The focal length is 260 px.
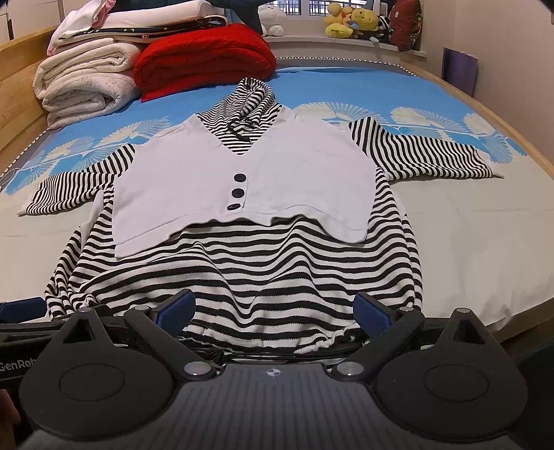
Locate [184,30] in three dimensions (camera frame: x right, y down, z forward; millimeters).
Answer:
(-378, -841, 785)

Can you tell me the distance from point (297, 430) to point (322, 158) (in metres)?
0.488

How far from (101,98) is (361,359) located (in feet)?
4.059

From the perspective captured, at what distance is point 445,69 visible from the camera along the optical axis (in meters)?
1.023

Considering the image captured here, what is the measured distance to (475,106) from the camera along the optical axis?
0.719 m

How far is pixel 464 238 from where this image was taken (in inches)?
12.84

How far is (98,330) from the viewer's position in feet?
0.217

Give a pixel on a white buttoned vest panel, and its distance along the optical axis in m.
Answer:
[215,180], 0.446 m

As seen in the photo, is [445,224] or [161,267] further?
[445,224]

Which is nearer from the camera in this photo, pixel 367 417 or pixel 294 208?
pixel 367 417

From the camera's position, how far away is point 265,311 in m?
0.258

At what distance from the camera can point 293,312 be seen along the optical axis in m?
0.253

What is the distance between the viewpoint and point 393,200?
0.355 metres

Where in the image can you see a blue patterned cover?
(346, 90)

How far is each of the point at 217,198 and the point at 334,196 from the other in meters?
0.186

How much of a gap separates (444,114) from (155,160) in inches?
35.49

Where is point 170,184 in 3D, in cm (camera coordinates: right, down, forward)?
(-19.3, -9.0, 44.7)

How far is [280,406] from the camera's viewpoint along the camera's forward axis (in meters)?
0.045
